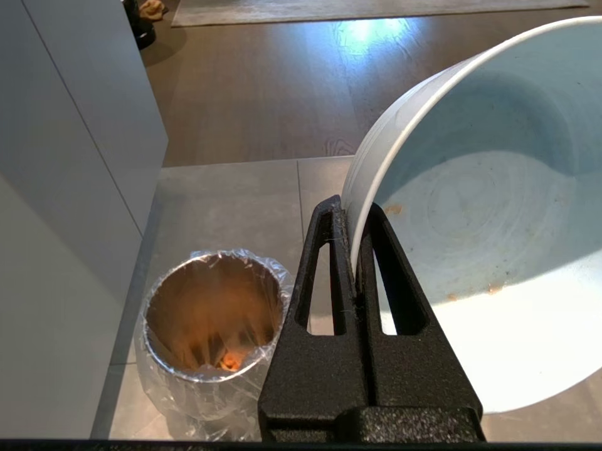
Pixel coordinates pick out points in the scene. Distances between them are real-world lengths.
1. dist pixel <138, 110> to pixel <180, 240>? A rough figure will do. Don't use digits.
thirty-two centimetres
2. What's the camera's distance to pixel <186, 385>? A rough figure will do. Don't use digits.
forty-nine centimetres
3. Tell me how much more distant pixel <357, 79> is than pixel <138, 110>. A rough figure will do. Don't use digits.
sixty centimetres
